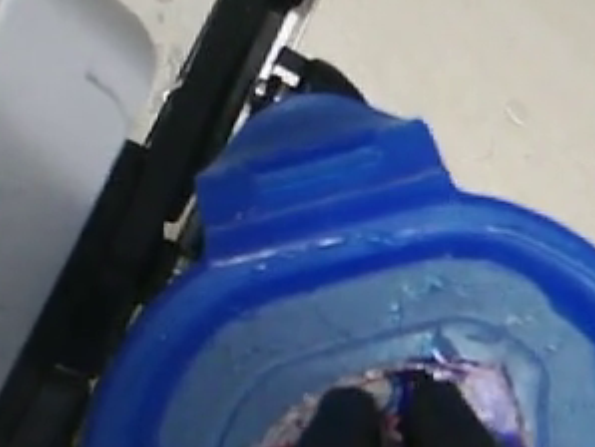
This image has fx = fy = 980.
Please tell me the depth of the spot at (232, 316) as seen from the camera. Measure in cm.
The spot at (232, 316) sits about 12.8 cm away.
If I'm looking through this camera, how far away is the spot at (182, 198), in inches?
Estimated at 6.4 in.
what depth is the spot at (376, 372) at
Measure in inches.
Approximately 5.1 in.
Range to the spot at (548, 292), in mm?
130 mm from the camera.
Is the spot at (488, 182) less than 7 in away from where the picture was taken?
no
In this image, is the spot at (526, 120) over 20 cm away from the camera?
yes
